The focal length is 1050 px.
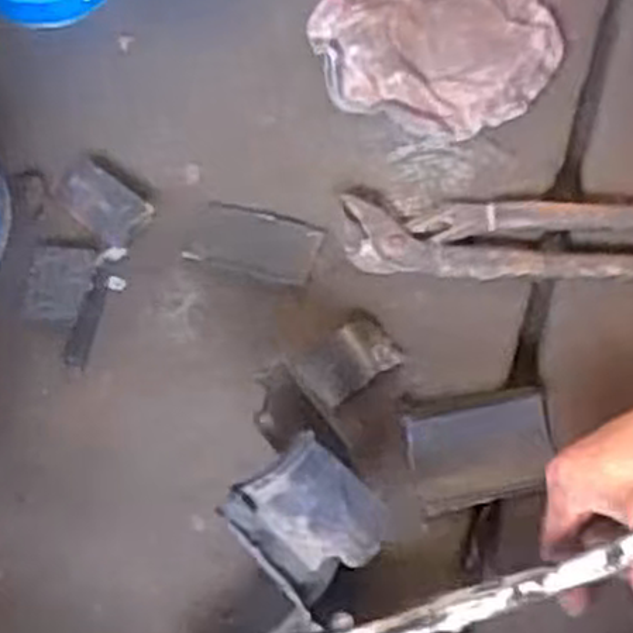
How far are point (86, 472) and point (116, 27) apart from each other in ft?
1.02

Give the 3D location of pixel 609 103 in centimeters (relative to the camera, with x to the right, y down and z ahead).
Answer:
(18.4, -13.3, 71.9)

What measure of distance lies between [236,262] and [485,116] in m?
0.18

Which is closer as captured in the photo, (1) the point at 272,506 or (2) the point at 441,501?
(1) the point at 272,506

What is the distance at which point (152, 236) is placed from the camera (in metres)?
0.65

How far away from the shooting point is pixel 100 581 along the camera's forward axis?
55.4 cm

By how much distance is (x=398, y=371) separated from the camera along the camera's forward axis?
61.3cm

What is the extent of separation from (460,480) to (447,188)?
0.20 m

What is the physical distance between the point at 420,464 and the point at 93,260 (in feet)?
0.76

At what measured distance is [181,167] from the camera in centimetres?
67.8

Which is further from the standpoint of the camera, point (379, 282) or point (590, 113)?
point (590, 113)

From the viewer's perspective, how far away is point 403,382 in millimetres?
613

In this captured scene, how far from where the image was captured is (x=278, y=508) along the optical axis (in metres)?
0.48

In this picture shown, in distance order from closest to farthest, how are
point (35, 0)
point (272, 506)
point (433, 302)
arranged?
point (272, 506) < point (433, 302) < point (35, 0)

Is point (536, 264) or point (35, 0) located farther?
point (35, 0)

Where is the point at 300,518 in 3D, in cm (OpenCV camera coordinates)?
(-0.7, 9.5, 49.0)

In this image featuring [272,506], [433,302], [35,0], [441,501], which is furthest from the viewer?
[35,0]

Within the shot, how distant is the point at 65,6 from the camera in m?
0.71

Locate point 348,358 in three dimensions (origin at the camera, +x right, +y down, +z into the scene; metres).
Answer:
(0.018, 0.025, 0.613)

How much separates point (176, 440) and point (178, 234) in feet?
0.44

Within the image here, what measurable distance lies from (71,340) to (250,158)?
164 millimetres

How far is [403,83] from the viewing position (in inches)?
27.20

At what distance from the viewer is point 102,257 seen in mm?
640
